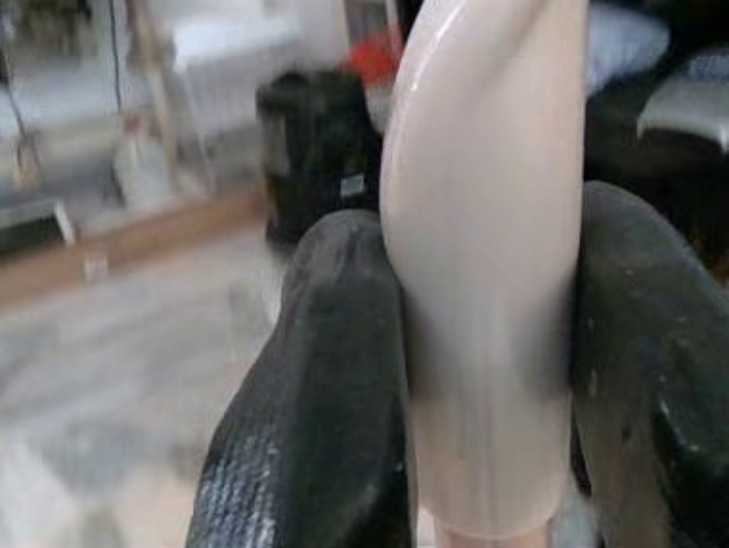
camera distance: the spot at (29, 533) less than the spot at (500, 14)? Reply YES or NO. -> NO
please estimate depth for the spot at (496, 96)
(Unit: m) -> 0.072
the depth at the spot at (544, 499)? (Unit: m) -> 0.103
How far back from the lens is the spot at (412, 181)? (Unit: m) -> 0.075
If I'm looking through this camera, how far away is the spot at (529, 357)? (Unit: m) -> 0.084
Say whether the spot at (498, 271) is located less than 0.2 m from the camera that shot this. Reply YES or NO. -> YES
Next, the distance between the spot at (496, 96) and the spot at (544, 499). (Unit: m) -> 0.058
